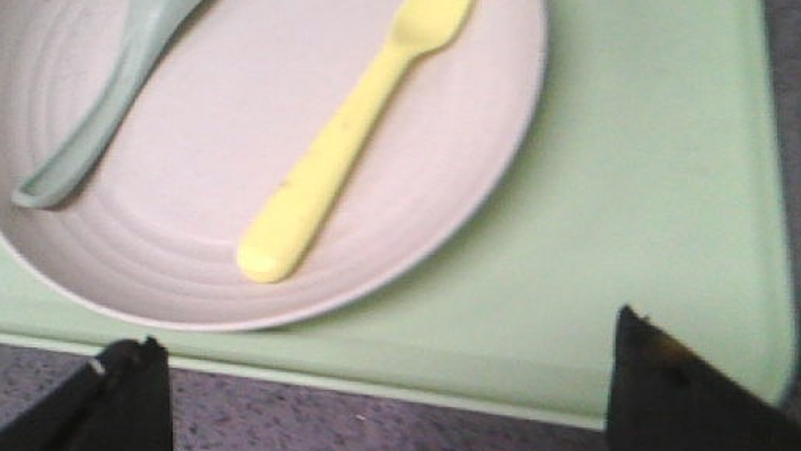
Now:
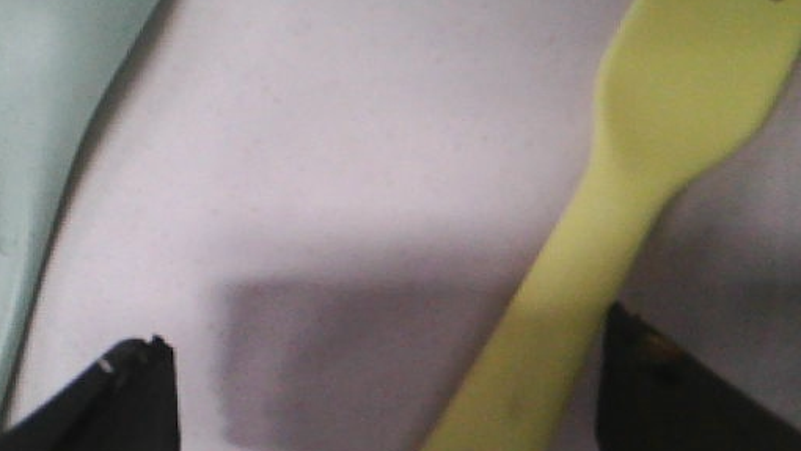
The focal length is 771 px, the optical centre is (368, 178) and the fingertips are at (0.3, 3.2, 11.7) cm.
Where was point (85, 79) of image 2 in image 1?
[180, 7]
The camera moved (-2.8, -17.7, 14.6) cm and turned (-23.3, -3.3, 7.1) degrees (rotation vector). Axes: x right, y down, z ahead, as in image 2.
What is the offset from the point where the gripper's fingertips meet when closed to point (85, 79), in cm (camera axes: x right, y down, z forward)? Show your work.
Match in image 1: (180, 7)
Lens distortion: small
Corrected for the turn = (180, 7) rotated by (23.3, 3.3, -7.1) degrees = (150, -342)
Disparity in y = -342 - 79 = -421 px
Pixels from centre = -342 - 178 = -520 px
Depth = (focal length * move down - pixels from centre * move ahead) / disparity = (771 * (-17.7) - (-520) * 14.6) / (-421) = (-13646.7 - (-7592)) / (-421) = -6054.7 / (-421) = 14.4 cm
Right of the camera = (x - centre x) * depth / focal length = (85 - 368) * 14.4 / 771 = -5.3 cm
Down from the camera = (y - centre y) * depth / focal length = (79 - 178) * 14.4 / 771 = -1.8 cm
From the fingertips = (right, down, depth) - fingertips = (-5.3, -1.8, 14.4) - (0.3, 3.2, 11.7) = (-5.6, -5.0, 2.7) cm
Between the fingers? no
